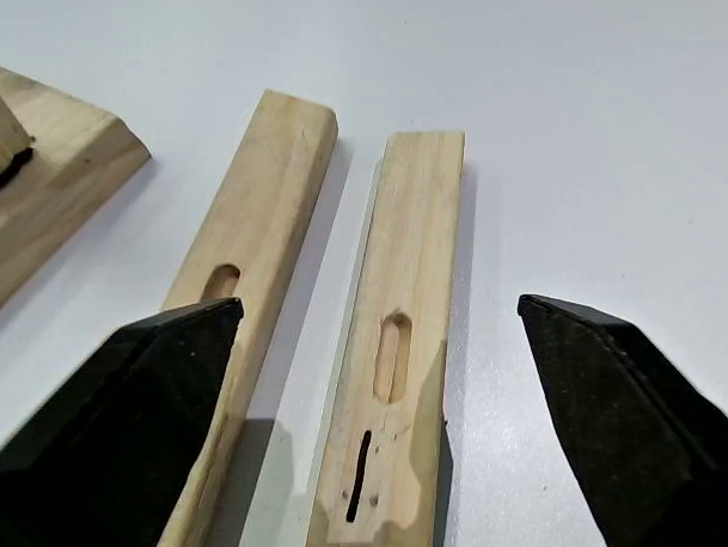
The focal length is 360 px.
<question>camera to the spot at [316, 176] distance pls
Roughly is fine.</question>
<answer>17 centimeters</answer>
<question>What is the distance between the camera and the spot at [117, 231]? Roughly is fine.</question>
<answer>17 centimeters</answer>
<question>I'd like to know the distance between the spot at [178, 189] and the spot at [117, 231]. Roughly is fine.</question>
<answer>3 centimeters</answer>
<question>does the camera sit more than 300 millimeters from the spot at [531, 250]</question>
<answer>no</answer>
